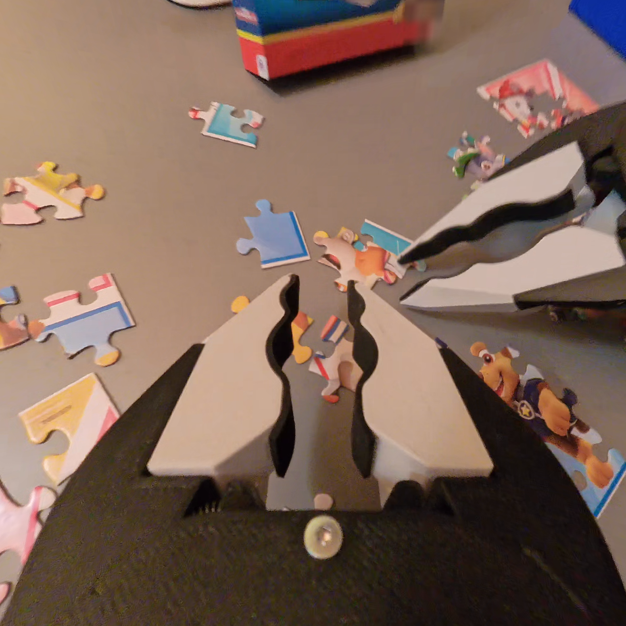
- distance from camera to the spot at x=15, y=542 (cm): 14.0
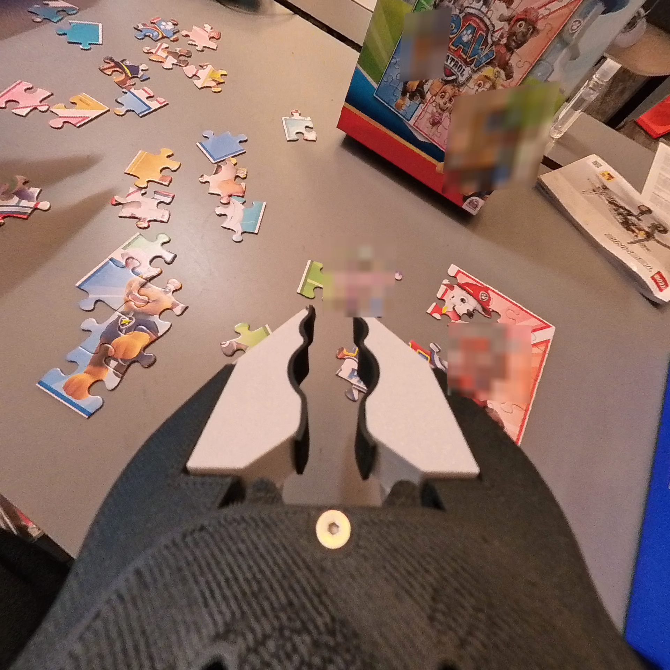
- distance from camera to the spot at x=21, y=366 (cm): 19.1
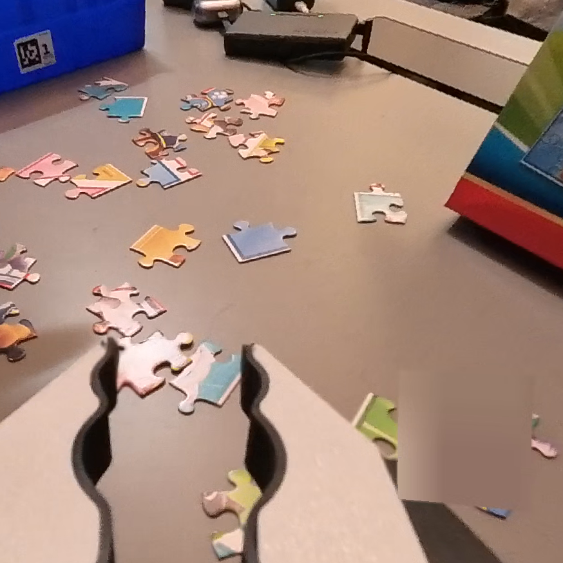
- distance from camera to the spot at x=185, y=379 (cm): 27.8
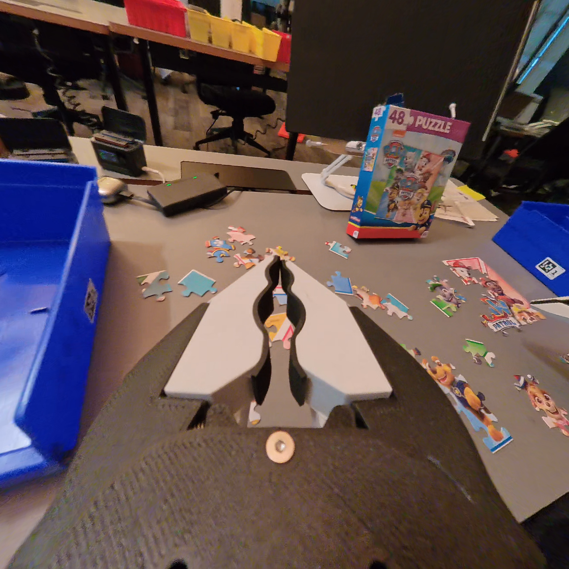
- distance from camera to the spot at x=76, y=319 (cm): 20.7
